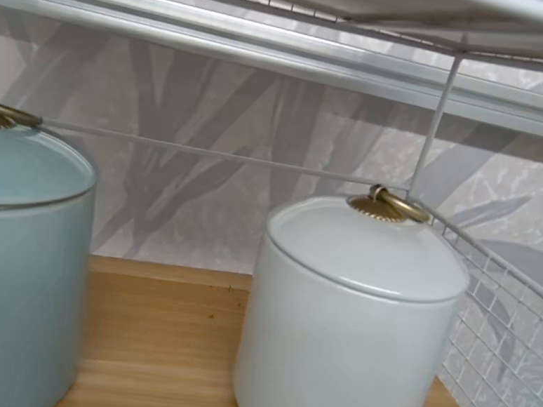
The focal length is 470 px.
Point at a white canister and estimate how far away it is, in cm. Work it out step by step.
Location: (359, 281)
Edges: (250, 296), (441, 360)
Apparent size = sqrt((441 - 250)**2 + (360 - 296)**2) = 201 px
Actual size ~ 7.0 cm
Distance from the camera = focal length * actual size / apparent size = 470 * 7.0 / 201 = 16.4 cm
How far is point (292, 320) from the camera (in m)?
0.162
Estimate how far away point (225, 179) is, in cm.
42.3
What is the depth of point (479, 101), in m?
0.369
